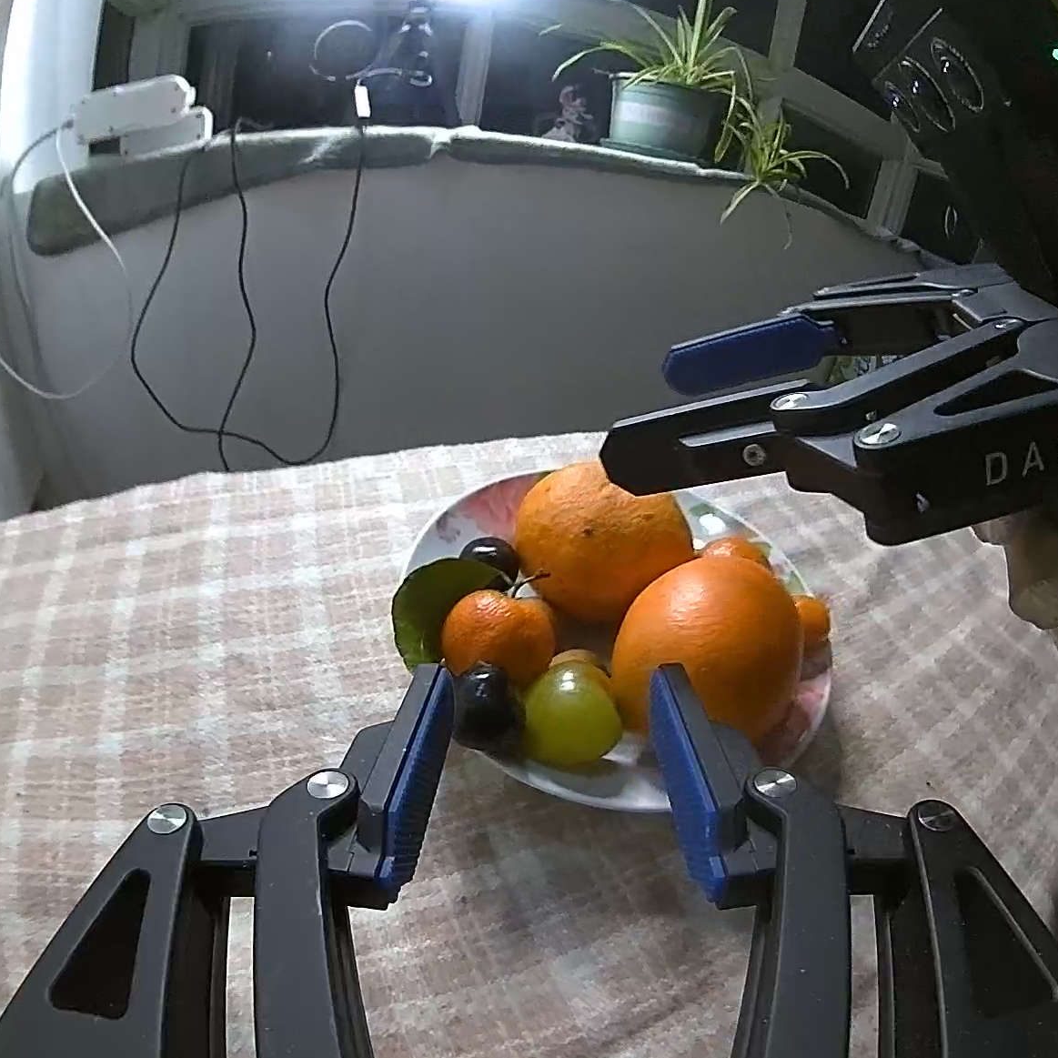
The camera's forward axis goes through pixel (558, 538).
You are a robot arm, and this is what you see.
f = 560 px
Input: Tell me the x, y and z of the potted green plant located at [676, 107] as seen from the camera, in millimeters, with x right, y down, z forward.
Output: (154, -532, 537)
